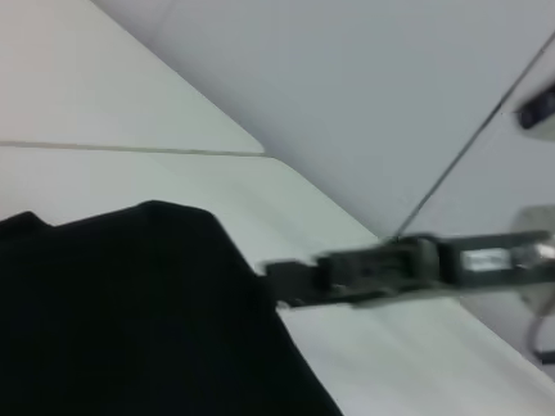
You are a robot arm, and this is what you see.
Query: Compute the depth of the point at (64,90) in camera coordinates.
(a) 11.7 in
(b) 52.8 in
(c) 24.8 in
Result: (c)
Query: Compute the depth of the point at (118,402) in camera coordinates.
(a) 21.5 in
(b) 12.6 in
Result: (b)
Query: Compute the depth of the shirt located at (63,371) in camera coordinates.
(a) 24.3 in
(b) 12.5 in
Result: (b)
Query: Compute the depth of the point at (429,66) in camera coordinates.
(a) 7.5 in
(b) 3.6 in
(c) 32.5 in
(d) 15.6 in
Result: (c)
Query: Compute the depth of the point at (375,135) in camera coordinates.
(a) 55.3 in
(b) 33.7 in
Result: (b)
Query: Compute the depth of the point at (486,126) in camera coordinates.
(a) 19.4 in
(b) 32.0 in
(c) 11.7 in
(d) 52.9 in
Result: (b)
